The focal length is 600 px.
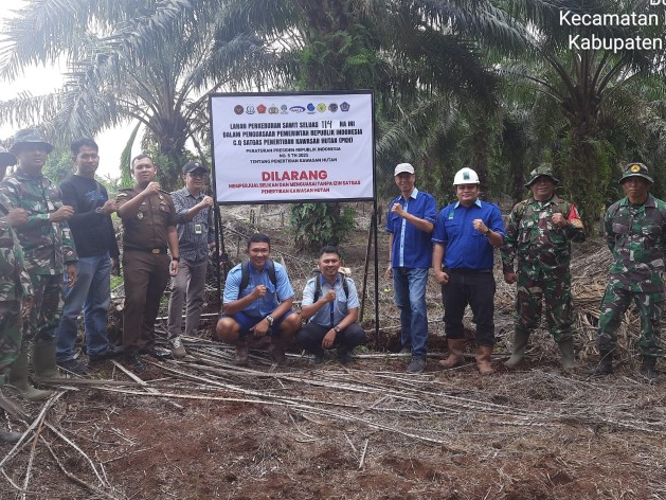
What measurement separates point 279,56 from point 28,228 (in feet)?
22.4

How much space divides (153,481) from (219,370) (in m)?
1.85

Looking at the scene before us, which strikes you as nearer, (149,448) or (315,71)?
(149,448)

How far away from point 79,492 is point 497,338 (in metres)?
4.33

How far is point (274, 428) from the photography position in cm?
399

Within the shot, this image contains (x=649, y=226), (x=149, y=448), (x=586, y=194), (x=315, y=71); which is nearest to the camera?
(x=149, y=448)

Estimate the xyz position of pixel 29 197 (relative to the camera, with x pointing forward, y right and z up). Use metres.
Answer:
(4.42, -2.25, 0.39)

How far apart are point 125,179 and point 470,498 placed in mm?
13263

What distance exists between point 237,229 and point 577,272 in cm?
593

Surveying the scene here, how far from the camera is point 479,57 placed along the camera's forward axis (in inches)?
404

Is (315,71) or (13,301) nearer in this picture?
(13,301)

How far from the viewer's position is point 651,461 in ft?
11.3

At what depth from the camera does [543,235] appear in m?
5.14

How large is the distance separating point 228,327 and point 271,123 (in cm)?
198

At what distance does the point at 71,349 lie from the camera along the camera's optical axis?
5097mm

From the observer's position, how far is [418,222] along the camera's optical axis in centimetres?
528

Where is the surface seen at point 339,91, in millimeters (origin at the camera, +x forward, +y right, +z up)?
(5732, 61, 1524)

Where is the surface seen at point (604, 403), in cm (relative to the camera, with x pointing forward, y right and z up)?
(442, 199, -112)

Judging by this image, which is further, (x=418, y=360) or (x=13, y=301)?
(x=418, y=360)

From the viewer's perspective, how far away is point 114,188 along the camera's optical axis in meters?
18.6

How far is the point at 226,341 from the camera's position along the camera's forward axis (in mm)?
5696

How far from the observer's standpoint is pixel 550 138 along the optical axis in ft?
60.0

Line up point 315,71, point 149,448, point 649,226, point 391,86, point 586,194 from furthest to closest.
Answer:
1. point 586,194
2. point 391,86
3. point 315,71
4. point 649,226
5. point 149,448
